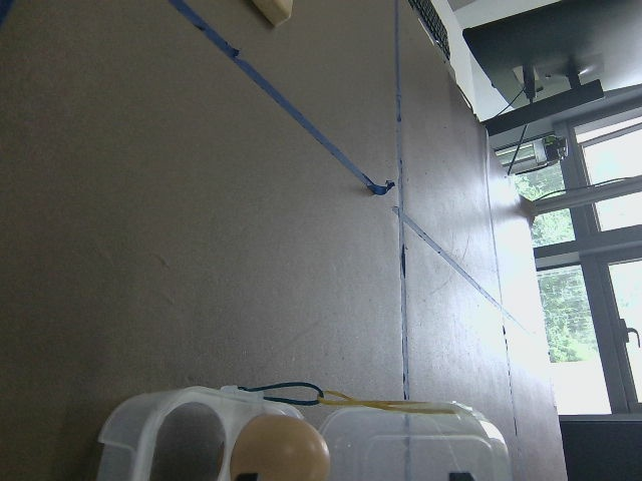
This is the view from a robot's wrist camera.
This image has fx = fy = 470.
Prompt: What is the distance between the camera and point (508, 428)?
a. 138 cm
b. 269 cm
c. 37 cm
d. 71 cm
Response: d

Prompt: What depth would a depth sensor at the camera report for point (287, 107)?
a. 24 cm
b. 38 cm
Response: b

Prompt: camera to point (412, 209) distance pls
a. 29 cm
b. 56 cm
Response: b

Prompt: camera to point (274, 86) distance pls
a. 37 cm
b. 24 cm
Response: a

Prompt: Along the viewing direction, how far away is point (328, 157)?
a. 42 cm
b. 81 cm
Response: a

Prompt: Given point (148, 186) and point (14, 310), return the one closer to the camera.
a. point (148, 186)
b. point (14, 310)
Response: b

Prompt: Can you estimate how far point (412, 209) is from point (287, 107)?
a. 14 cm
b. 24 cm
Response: b

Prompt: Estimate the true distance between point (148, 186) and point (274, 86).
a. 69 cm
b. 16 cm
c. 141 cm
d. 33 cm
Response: b

